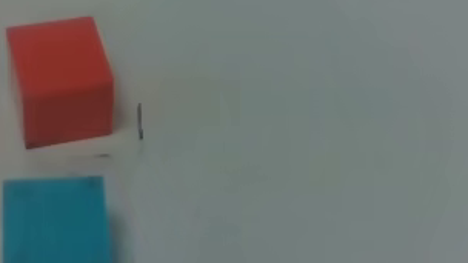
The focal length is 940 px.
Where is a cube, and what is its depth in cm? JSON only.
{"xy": [54, 220], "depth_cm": 36.3}
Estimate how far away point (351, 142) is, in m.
0.454
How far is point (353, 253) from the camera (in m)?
0.415
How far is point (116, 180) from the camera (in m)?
0.422
